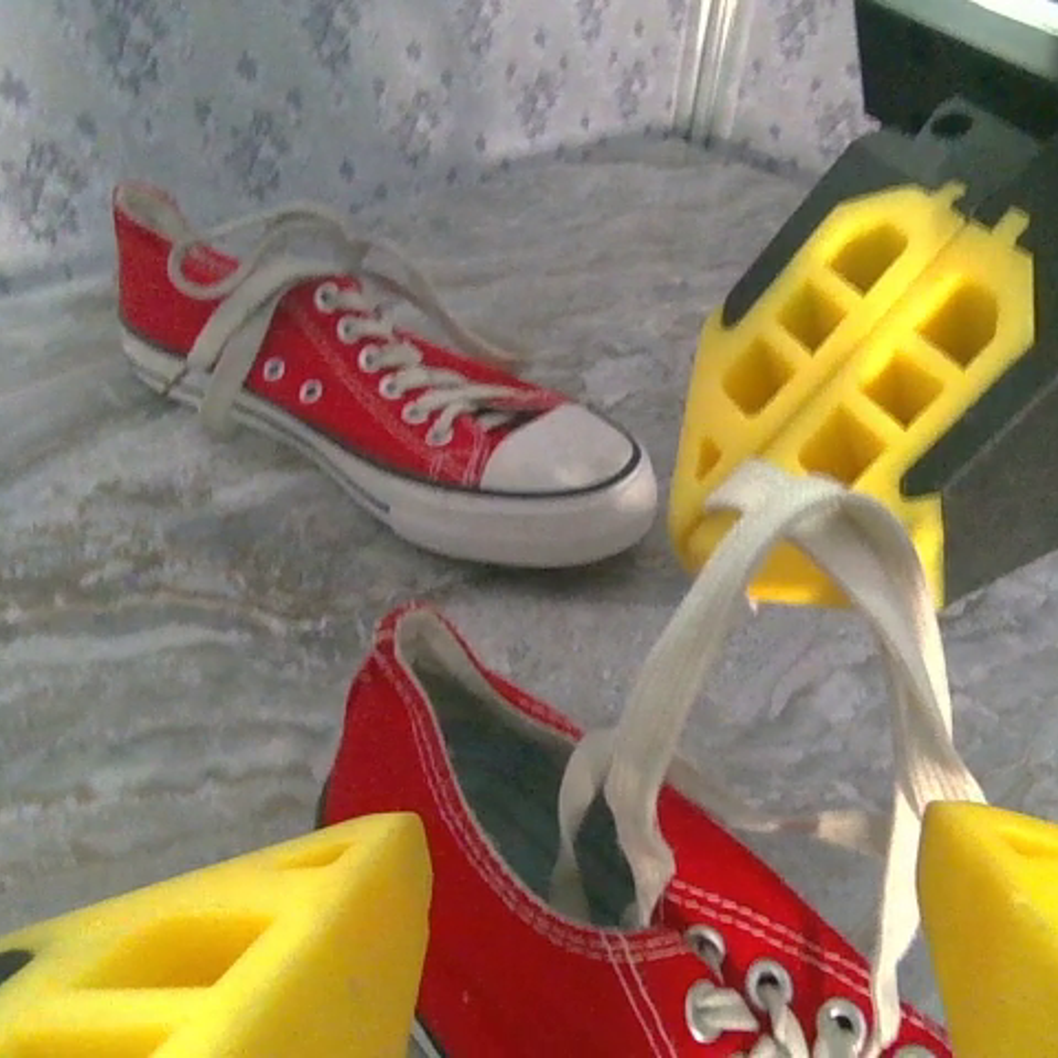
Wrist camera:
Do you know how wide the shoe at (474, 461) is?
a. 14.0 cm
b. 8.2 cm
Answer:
b
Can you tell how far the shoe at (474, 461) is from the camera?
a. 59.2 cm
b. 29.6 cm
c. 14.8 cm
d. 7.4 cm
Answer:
b
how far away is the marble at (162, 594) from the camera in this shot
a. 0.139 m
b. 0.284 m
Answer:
b
